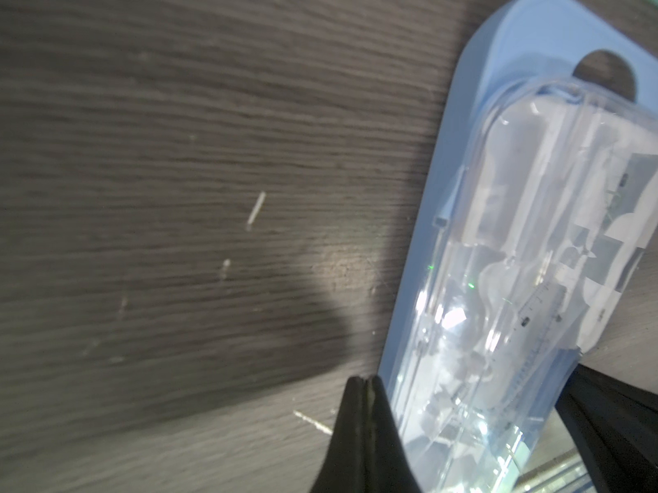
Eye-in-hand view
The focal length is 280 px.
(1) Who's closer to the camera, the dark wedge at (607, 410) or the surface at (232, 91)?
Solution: surface at (232, 91)
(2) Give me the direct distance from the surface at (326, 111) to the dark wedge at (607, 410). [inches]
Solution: 6.6
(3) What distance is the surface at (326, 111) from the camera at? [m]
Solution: 0.071
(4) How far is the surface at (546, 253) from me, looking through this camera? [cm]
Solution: 9.8
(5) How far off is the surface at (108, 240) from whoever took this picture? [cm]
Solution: 6.8
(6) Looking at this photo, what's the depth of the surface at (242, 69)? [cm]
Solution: 6.3
